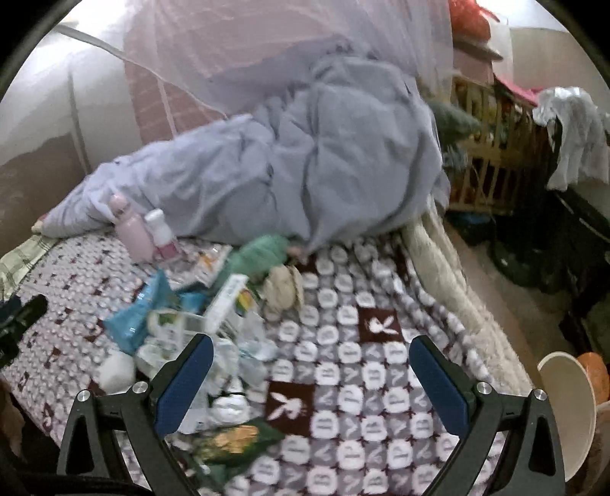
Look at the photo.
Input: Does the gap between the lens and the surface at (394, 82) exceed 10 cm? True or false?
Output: true
